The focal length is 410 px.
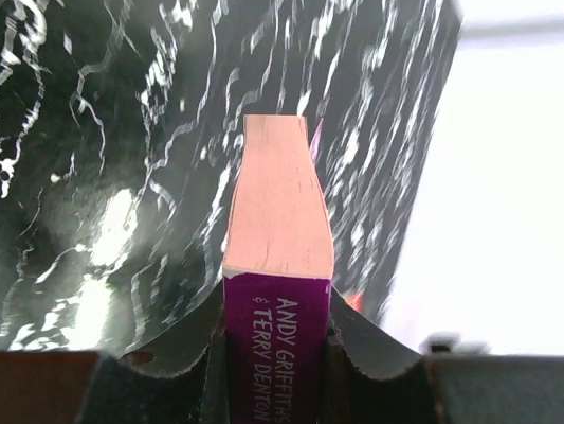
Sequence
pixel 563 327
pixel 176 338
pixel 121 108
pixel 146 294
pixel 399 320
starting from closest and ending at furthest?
pixel 176 338 < pixel 121 108 < pixel 146 294 < pixel 563 327 < pixel 399 320

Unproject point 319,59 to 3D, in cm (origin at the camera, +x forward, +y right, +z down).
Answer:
(50.6, 4.5, -18.3)

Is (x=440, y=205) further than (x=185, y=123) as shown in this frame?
Yes

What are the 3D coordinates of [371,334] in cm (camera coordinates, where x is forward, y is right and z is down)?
(8.9, 2.0, 2.7)

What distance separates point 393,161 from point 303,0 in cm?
31.5

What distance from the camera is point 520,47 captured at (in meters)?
0.762

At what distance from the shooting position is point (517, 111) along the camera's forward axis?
0.737 meters

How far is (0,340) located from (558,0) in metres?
0.896

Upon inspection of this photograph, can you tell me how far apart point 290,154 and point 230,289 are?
56 mm

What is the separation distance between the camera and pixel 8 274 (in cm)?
29.1

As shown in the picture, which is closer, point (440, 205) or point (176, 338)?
point (176, 338)

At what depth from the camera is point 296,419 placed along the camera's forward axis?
0.103 m

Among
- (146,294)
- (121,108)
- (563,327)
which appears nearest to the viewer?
(121,108)

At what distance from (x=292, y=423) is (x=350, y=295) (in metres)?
0.575

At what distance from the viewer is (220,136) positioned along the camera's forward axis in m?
0.413

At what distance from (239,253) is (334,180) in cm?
49.5

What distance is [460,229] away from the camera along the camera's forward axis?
0.746 m

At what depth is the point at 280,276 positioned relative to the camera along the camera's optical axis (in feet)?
0.277

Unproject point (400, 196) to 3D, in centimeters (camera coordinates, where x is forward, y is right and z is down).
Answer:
(73.6, 21.1, -2.7)

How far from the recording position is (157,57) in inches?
13.75

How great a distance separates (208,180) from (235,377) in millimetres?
344

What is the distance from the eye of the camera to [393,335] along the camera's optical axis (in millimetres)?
775

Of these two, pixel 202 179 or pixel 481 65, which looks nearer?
pixel 202 179
